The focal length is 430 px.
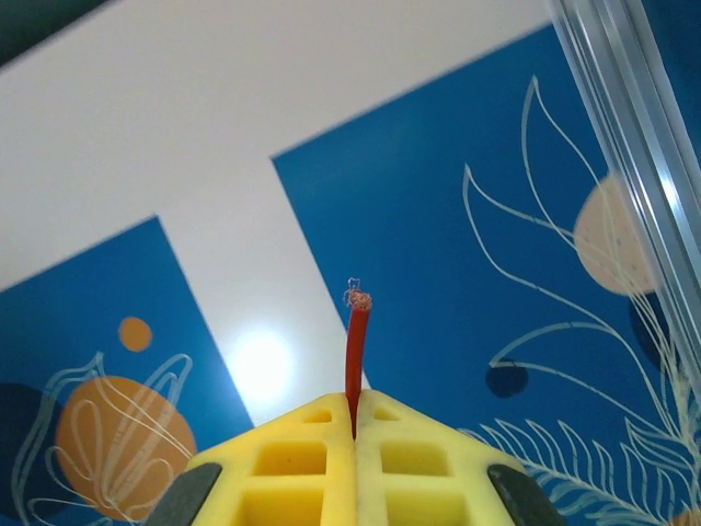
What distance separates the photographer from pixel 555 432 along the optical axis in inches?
14.86

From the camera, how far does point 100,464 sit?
453 mm

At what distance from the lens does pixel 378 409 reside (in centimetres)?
8.3

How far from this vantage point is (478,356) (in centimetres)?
37.8

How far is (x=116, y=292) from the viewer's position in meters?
0.422

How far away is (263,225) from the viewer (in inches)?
15.38

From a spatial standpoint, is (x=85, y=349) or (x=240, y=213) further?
(x=85, y=349)

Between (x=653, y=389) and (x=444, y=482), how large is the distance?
1.296ft

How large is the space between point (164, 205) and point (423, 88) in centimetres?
25.5

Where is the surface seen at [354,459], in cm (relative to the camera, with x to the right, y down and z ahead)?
(0.1, 3.0, 6.6)

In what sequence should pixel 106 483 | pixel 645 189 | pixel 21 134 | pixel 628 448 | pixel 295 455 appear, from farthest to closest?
pixel 106 483
pixel 21 134
pixel 628 448
pixel 645 189
pixel 295 455

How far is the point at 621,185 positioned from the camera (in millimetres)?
339

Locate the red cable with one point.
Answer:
(356, 351)

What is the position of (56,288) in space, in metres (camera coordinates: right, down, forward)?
(-0.296, 0.026, 0.432)

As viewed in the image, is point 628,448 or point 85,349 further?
point 85,349

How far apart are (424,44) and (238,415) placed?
0.377m

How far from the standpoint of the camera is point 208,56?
377mm

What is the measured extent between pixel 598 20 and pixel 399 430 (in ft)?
1.152
